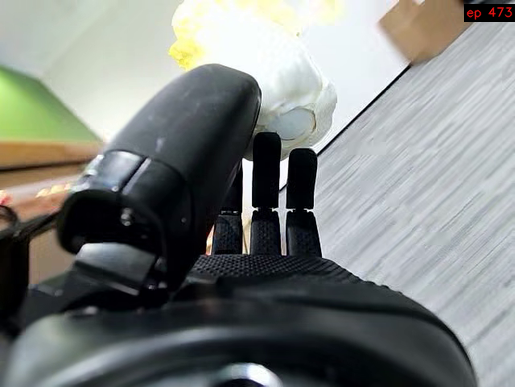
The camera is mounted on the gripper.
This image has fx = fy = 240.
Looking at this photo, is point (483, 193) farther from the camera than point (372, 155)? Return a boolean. False
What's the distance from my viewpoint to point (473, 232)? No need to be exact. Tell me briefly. The camera is 79 centimetres from point (473, 232).
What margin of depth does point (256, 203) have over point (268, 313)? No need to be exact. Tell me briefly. The gap is 9 centimetres.
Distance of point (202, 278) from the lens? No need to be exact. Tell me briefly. Looks like 6 centimetres.
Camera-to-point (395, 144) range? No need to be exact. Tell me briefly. About 149 centimetres.
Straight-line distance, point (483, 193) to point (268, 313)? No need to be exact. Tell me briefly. Looks like 117 centimetres.
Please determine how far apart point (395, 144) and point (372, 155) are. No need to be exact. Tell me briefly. roughly 15 centimetres
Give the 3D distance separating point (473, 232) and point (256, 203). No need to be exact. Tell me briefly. Around 101 centimetres.
